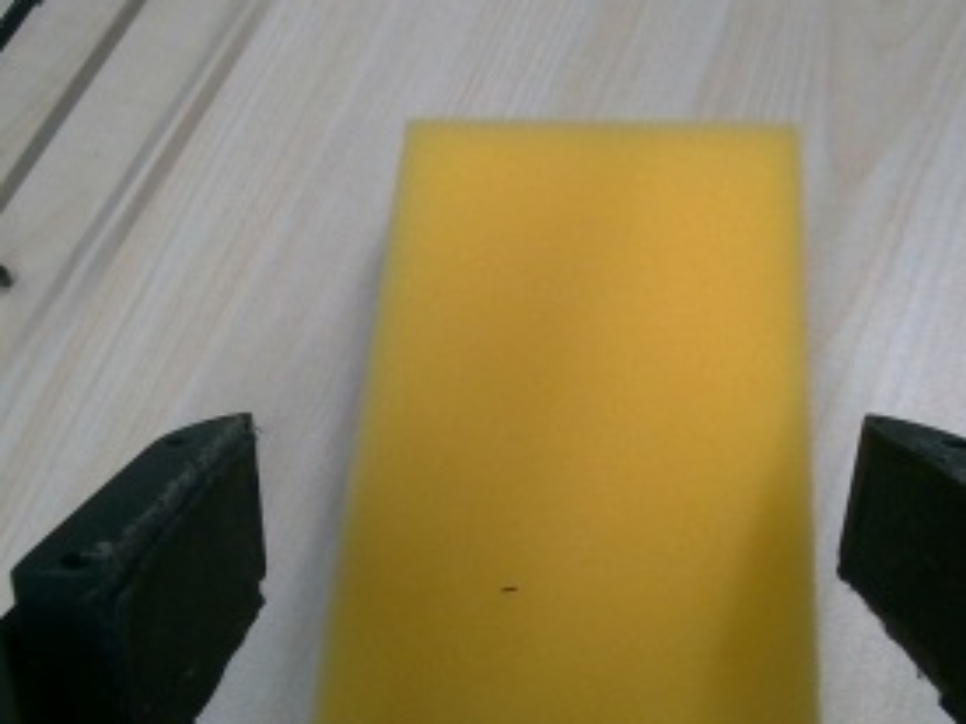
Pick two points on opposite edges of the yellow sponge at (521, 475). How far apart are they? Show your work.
Real span ≈ 6.8 cm
Opposite edges: (355, 475), (806, 475)
Span in the image = 806 − 355 = 451 px
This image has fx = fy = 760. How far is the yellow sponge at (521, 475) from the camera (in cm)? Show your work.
Distance from the camera = focal length × real span / span in the image = 760 × 6.8 / 451 = 11.5 cm
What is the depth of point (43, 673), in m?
0.064
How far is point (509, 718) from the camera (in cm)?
10.4
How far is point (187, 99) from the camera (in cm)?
18.9
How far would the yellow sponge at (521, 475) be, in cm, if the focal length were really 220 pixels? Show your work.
Distance from the camera = focal length × real span / span in the image = 220 × 6.8 / 451 = 3.3 cm
